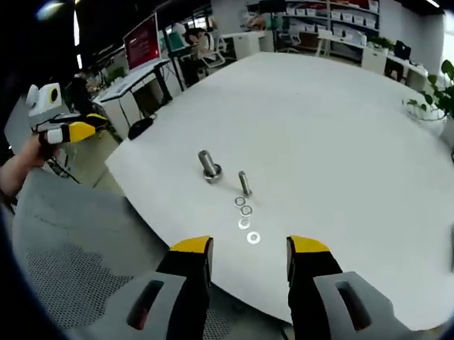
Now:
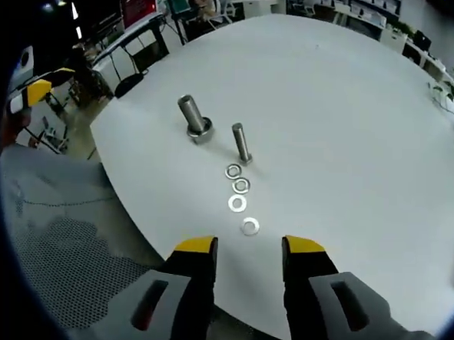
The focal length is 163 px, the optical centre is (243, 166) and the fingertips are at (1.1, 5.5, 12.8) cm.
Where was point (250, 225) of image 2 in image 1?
[253, 236]
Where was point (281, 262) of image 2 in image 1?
[286, 263]
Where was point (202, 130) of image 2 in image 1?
[215, 174]
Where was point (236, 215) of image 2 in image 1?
[243, 231]
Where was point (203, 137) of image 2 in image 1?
[215, 179]
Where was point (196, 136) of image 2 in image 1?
[210, 178]
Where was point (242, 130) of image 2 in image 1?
[245, 176]
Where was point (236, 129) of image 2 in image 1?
[241, 175]
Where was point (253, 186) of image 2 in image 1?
[255, 211]
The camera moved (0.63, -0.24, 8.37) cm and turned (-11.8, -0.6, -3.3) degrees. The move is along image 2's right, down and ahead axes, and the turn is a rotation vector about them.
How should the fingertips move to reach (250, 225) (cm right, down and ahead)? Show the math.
In image 1: (253, 236)
Lens distortion: too large to triangulate
Depth by eye ≈ 15.6 cm
Right of the camera ≈ 0.7 cm
Down from the camera ≈ 5.8 cm
Offset = (right, down, depth) − fingertips = (0.7, 5.8, 15.6) − (1.1, 5.5, 12.8) = (-0.4, 0.3, 2.8) cm
Between the fingers? no
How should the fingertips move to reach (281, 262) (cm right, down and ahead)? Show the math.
In image 1: (286, 263)
Lens distortion: too large to triangulate
Depth by eye ≈ 13.4 cm
Right of the camera ≈ 3.7 cm
Down from the camera ≈ 9.2 cm
Offset = (right, down, depth) − fingertips = (3.7, 9.2, 13.4) − (1.1, 5.5, 12.8) = (2.6, 3.7, 0.6) cm
Between the fingers? no
